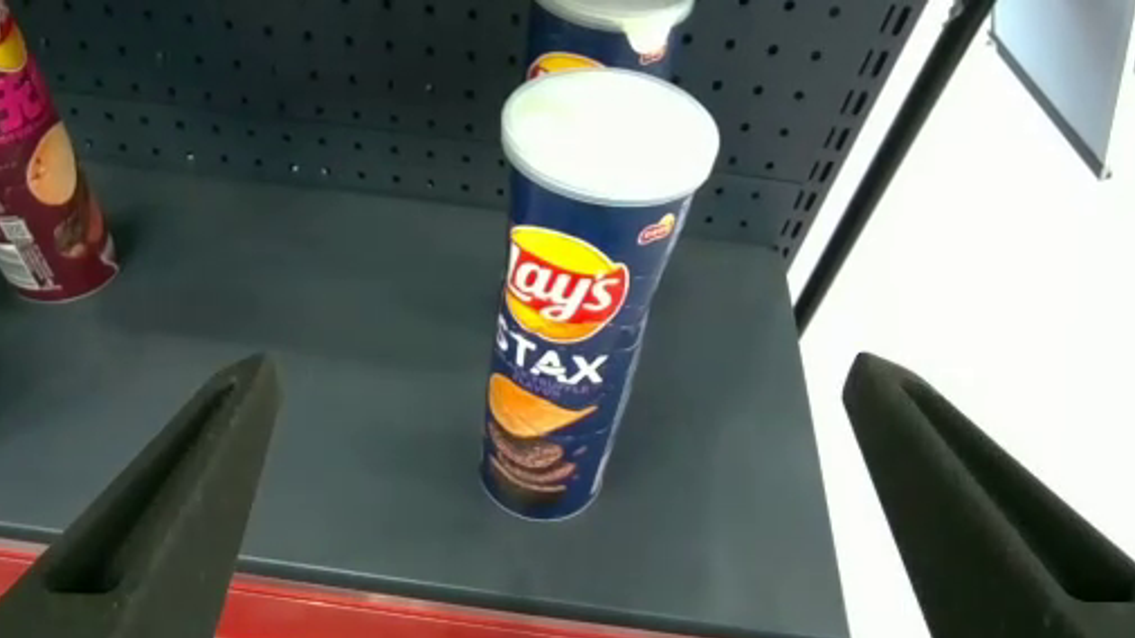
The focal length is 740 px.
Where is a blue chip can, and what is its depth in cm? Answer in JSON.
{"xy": [585, 32], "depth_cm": 29.3}
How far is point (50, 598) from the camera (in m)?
0.075
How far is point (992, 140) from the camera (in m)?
2.438
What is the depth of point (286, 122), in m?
0.497
